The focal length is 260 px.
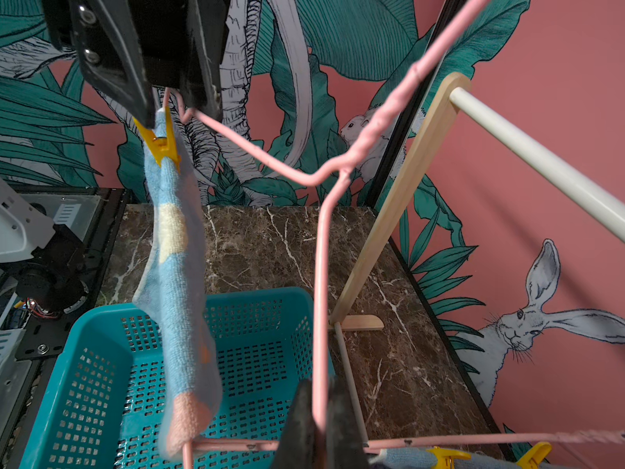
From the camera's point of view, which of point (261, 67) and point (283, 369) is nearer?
point (283, 369)

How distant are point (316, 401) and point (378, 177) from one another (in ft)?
2.74

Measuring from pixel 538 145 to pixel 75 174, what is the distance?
86.7 cm

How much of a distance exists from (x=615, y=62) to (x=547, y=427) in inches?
20.63

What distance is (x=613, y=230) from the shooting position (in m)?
0.14

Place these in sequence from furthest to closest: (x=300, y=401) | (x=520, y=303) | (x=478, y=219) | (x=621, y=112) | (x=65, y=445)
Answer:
(x=478, y=219) > (x=520, y=303) > (x=621, y=112) > (x=65, y=445) > (x=300, y=401)

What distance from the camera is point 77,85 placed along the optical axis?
53.4cm

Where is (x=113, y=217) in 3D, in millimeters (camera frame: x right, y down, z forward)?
(-474, -36, 633)

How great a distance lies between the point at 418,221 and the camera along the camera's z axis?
2.336ft

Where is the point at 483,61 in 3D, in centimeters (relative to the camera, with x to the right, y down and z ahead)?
(34.9, -32.8, 53.6)

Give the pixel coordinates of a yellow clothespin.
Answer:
[159,145]

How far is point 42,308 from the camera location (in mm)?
443

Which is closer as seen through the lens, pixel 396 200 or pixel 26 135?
pixel 396 200

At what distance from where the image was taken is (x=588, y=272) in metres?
0.38

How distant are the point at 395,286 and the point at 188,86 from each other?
24.44 inches

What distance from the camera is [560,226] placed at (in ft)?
1.36

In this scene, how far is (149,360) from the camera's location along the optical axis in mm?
442

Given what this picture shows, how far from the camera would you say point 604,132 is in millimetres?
368
